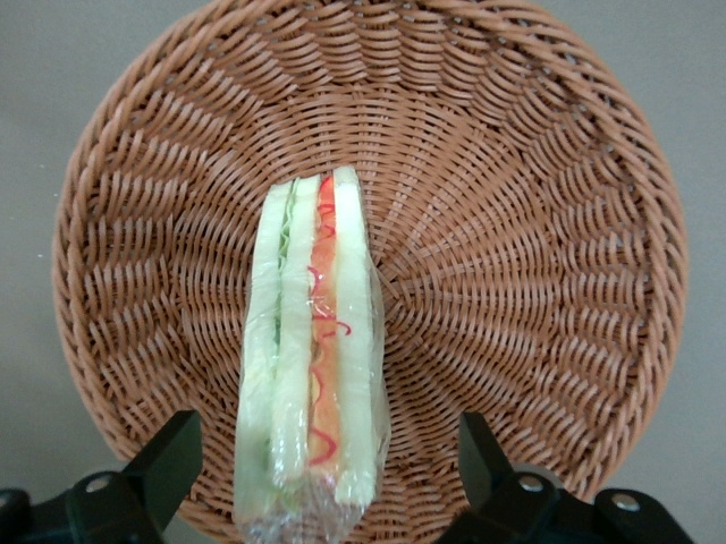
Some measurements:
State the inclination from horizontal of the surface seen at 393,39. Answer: 57°.
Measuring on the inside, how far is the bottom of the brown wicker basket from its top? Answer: 4.9 centimeters.
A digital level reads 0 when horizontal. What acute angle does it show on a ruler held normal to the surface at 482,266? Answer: 87°.
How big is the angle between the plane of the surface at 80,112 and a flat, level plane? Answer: 0°.
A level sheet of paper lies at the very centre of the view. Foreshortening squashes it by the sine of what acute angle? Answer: 80°.
